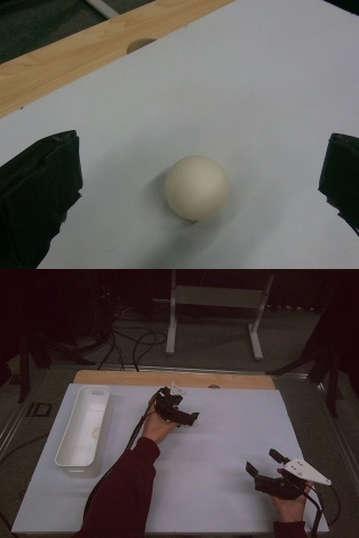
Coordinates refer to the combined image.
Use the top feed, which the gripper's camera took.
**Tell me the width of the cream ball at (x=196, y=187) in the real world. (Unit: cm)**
Edge to edge, the cream ball at (x=196, y=187) spans 4.0 cm.

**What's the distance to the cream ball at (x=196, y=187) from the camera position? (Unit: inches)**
From where the picture was taken, the cream ball at (x=196, y=187) is about 5.5 in away.

